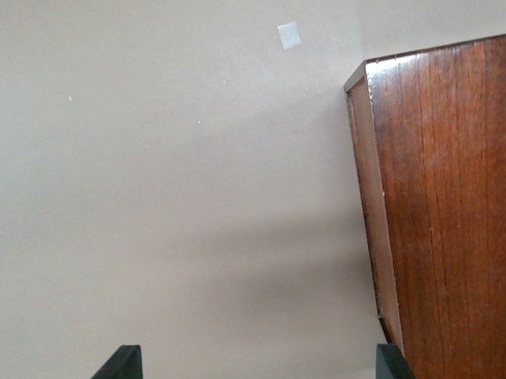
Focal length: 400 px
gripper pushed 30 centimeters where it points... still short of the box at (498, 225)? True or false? False
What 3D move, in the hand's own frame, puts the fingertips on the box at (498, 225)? It's 7.7 inches to the right, 1.3 inches up and 7.3 inches forward.
